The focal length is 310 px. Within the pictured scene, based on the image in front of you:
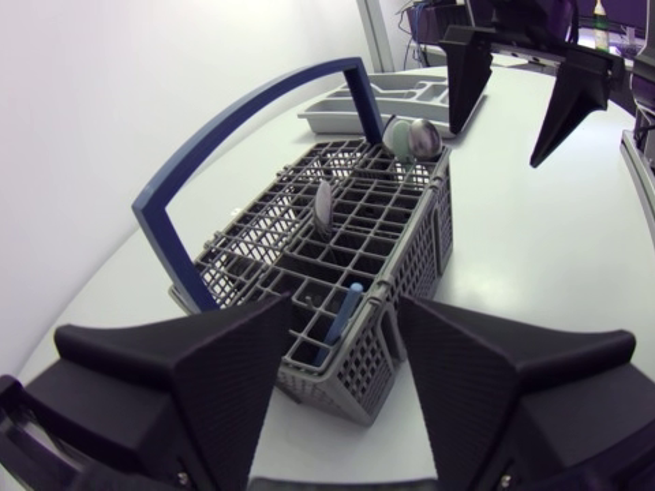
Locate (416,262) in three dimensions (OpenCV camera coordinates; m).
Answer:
(0.065, 0.013, 0.218)

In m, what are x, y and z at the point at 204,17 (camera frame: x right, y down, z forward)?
(-0.335, -0.585, 0.597)

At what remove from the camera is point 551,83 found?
57.1cm

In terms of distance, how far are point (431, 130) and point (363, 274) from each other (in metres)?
0.131

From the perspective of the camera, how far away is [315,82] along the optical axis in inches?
40.14

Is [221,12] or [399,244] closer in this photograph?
[399,244]

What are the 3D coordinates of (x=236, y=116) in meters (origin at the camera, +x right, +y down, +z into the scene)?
(-0.049, -0.068, 0.150)

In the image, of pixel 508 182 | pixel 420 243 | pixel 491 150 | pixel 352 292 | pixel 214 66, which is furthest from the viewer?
pixel 214 66

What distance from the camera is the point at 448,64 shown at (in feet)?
0.684

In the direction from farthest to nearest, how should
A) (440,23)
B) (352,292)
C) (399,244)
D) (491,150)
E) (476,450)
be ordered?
(440,23)
(491,150)
(399,244)
(352,292)
(476,450)

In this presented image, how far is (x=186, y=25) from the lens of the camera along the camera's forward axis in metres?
0.567

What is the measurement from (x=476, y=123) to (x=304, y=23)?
768 mm

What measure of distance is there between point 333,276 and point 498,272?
185 mm

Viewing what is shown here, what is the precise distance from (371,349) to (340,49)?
1.238 meters

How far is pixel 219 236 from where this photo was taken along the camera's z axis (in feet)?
0.803

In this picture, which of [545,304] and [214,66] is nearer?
[545,304]

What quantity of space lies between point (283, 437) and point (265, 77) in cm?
91.6

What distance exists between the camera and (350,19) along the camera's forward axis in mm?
1072

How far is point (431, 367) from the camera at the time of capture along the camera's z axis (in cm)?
7.9

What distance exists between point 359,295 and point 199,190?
1.886 ft

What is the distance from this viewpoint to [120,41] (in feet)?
1.480

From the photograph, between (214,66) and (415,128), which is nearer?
(415,128)

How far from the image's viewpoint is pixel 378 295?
0.556 feet
